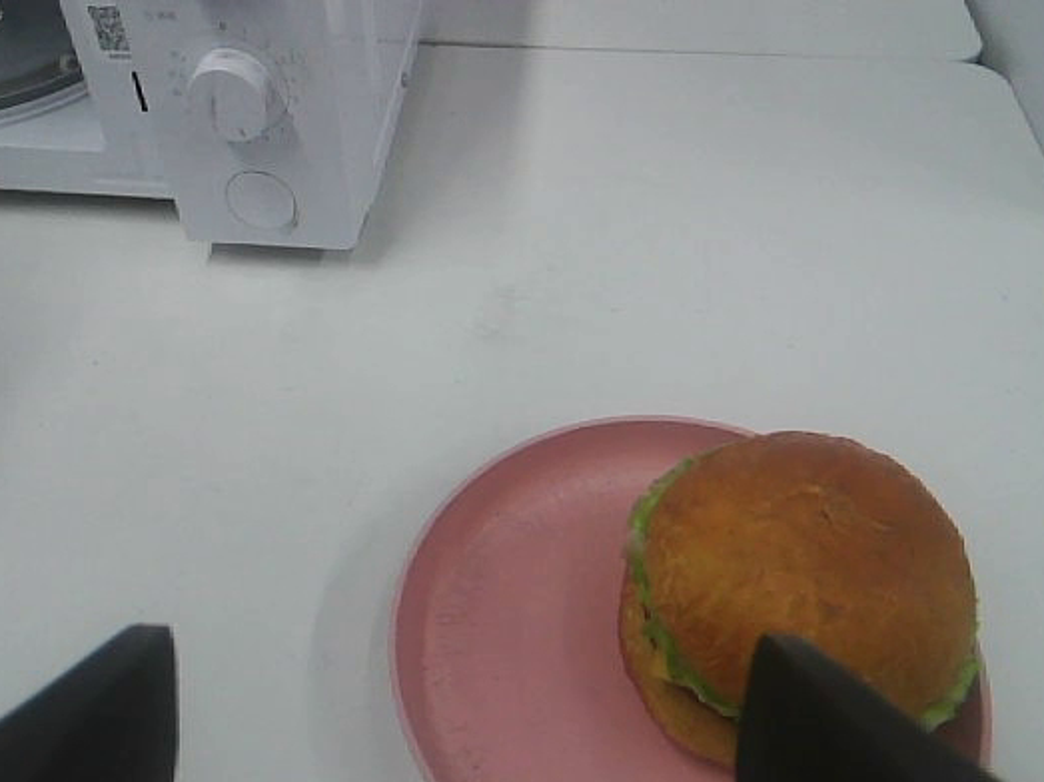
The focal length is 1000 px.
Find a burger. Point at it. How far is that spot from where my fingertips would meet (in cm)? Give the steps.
Where the fingertips would meet: at (469, 702), depth ≈ 12.0 cm
Burger: at (799, 589), depth ≈ 27.6 cm
Ahead = object depth - fingertip depth = 27.6 - 12.0 = 15.6 cm
Right of the fingertips ≈ 9.1 cm
Down from the fingertips ≈ 0.9 cm
Total distance = √(ahead² + right² + down²) = √(15.6² + 9.1² + 0.9²) = 18.1 cm
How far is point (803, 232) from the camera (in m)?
0.542
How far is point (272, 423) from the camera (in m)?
0.460
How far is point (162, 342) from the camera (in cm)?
49.8
